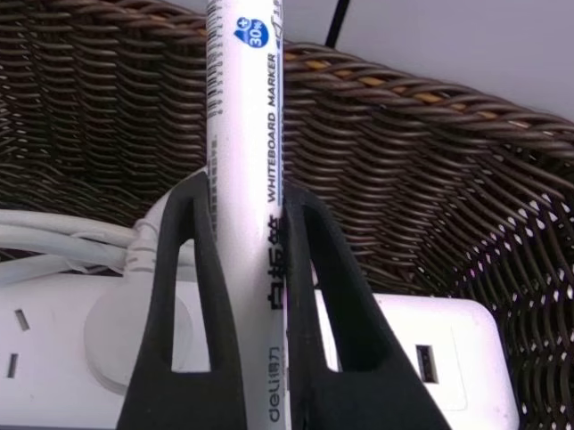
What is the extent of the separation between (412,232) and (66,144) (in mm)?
169

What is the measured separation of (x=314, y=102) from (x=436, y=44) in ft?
0.154

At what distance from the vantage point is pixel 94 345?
6.29 inches

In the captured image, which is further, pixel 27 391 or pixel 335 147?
pixel 335 147

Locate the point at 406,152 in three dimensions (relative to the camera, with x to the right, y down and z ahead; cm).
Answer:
(4.6, -2.4, 23.4)

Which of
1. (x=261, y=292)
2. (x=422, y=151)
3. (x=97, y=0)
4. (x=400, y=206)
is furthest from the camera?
(x=400, y=206)

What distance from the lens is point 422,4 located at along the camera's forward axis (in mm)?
193

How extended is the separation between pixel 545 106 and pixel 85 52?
6.88 inches

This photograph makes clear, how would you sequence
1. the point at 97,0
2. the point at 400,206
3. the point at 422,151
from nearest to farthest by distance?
the point at 97,0 → the point at 422,151 → the point at 400,206

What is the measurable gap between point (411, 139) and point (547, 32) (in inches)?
2.25

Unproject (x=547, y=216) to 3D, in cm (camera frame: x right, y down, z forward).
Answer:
(9.4, 0.1, 22.6)

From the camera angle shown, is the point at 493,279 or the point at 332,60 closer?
the point at 332,60

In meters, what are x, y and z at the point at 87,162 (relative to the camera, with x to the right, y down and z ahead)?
(-0.099, -0.026, 0.275)

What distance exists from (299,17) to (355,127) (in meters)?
0.048

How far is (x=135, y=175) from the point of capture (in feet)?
0.905

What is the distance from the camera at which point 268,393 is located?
5.99 inches

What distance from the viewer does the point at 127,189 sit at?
281 millimetres

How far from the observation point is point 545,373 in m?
0.208

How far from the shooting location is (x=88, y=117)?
0.252 m

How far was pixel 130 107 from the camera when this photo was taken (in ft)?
0.795

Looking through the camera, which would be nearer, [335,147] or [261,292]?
[261,292]

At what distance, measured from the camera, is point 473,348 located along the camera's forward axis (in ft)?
0.675

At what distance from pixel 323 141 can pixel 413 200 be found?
0.049 metres
